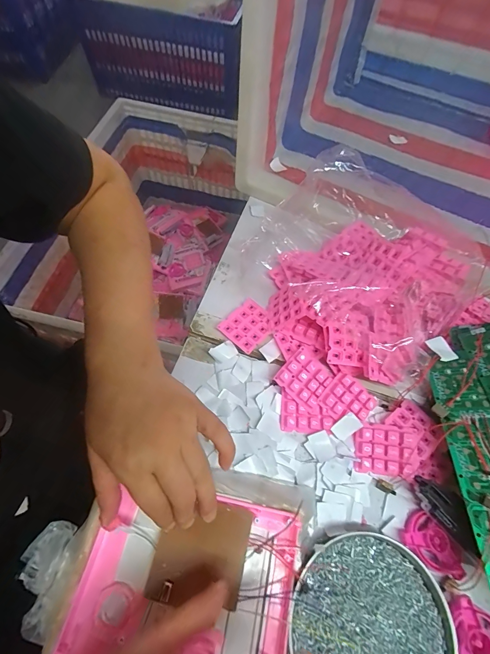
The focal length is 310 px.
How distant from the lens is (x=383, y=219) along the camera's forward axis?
0.435m

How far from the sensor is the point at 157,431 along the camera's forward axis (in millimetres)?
228

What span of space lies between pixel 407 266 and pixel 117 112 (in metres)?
1.093

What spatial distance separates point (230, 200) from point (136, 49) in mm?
997

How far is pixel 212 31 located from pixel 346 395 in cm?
175.5

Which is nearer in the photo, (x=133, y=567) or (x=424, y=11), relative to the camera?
(x=133, y=567)

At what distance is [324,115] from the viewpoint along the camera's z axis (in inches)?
23.44

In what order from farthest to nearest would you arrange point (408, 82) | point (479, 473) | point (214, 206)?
point (214, 206), point (408, 82), point (479, 473)

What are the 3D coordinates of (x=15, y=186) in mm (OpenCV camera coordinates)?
(-178, -109, 240)

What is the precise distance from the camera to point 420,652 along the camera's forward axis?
10.15 inches

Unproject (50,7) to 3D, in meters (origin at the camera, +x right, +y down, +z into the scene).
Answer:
(-1.046, -1.720, 1.668)

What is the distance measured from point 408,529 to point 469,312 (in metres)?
0.269

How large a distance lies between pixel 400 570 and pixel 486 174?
0.605 m

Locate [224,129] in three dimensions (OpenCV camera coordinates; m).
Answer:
(-0.068, -0.643, 1.009)

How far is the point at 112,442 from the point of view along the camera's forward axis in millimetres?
221

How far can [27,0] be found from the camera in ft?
4.979

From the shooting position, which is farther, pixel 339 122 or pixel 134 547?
pixel 339 122

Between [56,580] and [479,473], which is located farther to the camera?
[479,473]

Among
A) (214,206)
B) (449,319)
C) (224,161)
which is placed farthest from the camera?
(214,206)

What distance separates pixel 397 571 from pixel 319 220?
0.417m

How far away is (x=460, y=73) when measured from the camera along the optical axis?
57.2cm

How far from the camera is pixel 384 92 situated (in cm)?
64.3

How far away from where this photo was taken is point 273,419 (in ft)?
1.123
